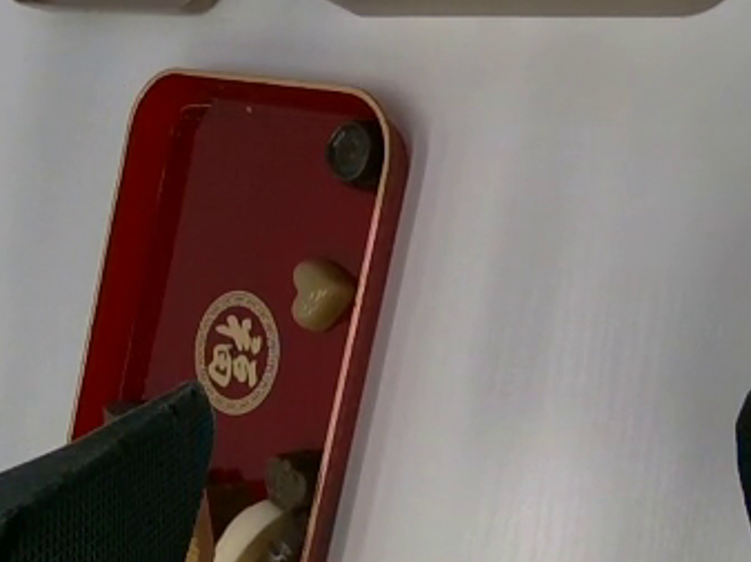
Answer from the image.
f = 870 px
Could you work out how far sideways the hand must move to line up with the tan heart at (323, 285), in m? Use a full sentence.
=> Measured sideways from the fingers, the position of the tan heart at (323, 285) is 0.064 meters left.
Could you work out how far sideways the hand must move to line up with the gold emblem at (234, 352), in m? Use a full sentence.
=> Measured sideways from the fingers, the position of the gold emblem at (234, 352) is 0.111 meters left.
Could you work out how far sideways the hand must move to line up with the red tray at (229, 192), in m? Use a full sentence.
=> Measured sideways from the fingers, the position of the red tray at (229, 192) is 0.117 meters left.
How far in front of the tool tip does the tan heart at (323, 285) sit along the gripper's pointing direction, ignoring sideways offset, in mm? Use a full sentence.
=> The forward offset of the tan heart at (323, 285) from the gripper's fingertips along the gripper's pointing direction is 147 millimeters.
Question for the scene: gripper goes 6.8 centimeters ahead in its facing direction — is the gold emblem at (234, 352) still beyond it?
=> yes
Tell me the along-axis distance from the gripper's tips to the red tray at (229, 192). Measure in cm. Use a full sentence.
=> Along the gripper's pointing direction, the red tray at (229, 192) lies ahead of the fingertips by 21.3 centimeters.
